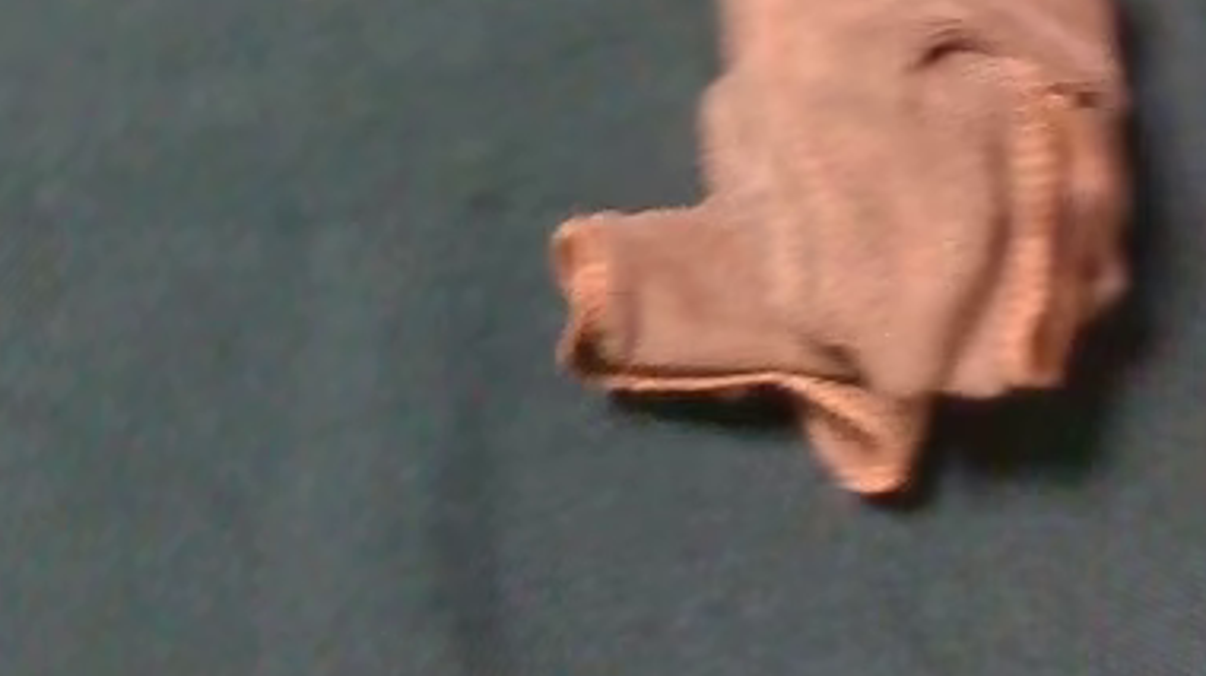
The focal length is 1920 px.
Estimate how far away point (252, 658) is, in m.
0.37
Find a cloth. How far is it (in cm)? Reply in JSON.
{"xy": [902, 242], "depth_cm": 33.3}
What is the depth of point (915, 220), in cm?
33.2
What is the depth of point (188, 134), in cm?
42.2
